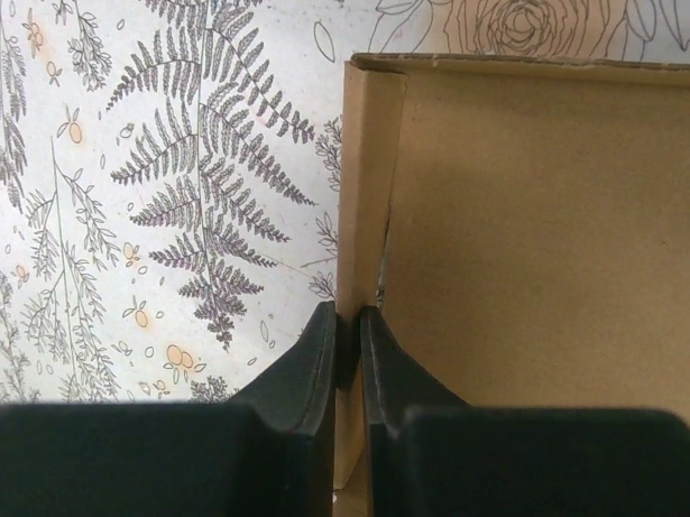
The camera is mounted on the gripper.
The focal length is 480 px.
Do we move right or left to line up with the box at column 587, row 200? Right for the box.
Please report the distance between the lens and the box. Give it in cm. About 13.0 centimetres.
